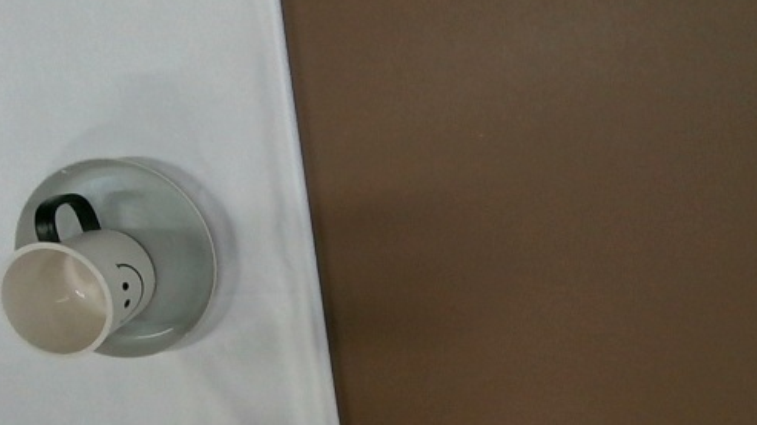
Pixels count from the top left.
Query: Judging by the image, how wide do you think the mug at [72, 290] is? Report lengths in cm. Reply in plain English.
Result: The estimated width of the mug at [72, 290] is 9.2 cm.
